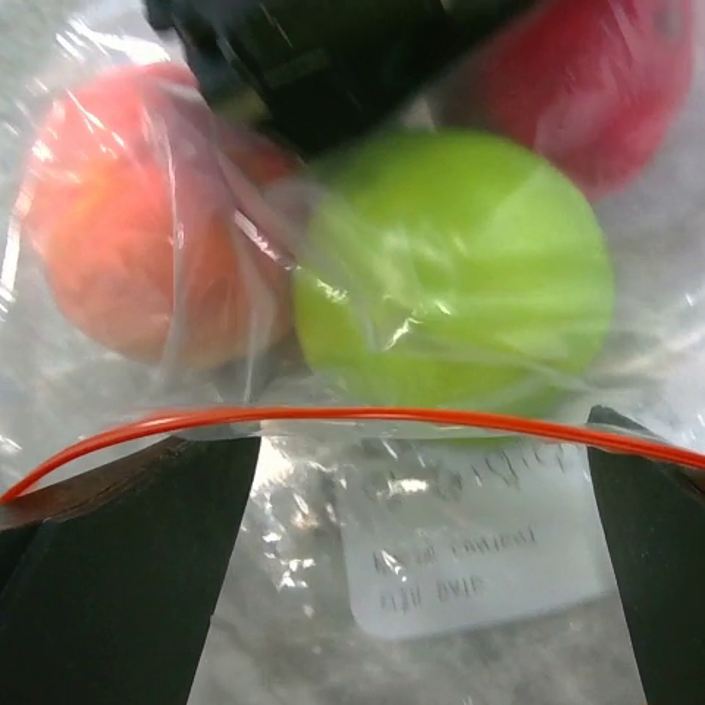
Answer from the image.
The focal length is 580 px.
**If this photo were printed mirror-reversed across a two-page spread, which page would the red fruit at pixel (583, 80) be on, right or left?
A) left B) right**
A

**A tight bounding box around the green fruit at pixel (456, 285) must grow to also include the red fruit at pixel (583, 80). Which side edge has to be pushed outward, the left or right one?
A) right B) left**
A

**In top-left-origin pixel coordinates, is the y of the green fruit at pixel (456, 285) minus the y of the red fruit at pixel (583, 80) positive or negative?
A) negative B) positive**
B

